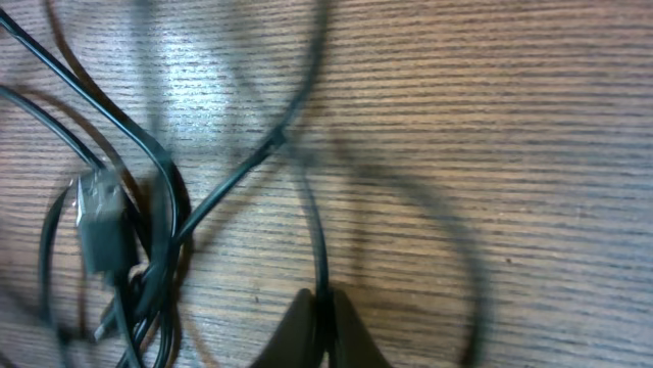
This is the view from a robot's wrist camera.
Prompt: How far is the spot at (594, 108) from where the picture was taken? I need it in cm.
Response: 7.8cm

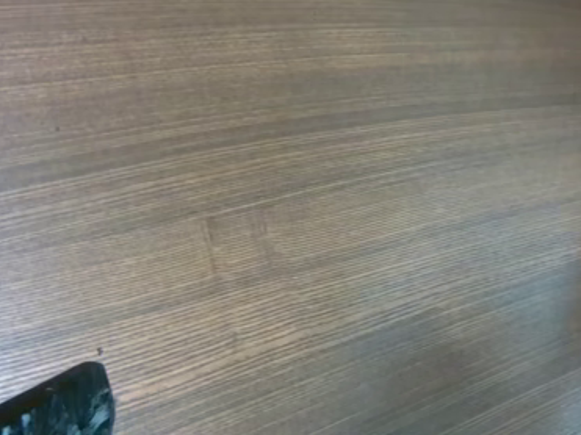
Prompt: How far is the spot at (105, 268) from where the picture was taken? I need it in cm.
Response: 31.5cm

